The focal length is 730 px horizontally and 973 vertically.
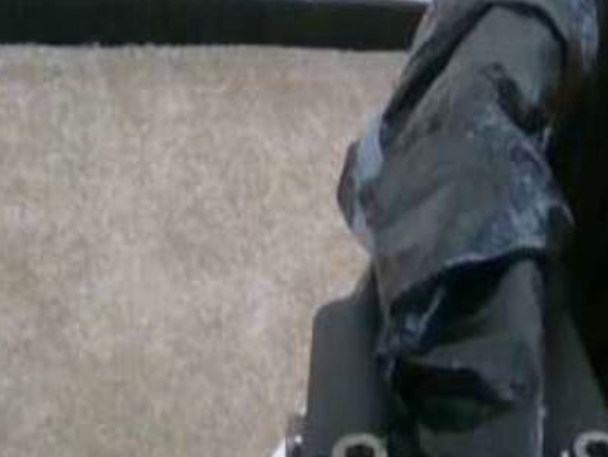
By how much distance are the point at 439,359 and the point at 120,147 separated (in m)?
0.599

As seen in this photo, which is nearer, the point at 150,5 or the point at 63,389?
the point at 63,389

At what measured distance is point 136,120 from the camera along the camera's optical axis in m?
0.691

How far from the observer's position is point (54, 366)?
530 mm

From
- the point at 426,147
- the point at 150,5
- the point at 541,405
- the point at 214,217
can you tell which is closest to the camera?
the point at 541,405

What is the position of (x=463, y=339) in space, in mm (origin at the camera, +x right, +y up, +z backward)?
(23, -12, -100)

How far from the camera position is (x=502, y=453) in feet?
0.301

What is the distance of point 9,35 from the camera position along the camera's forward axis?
0.687 m

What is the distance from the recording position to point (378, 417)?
10.4 cm

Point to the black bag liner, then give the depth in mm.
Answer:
(486, 205), 104 mm

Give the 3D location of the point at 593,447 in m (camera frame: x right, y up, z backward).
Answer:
(0.038, -0.022, -0.092)

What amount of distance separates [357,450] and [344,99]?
2.384 ft

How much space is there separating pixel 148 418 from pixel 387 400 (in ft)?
1.476

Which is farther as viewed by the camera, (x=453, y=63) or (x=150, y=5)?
(x=150, y=5)

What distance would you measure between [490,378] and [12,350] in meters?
0.492

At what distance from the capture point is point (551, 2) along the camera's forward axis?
12.7 cm

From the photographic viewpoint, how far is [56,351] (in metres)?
0.537

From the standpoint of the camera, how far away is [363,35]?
863 mm
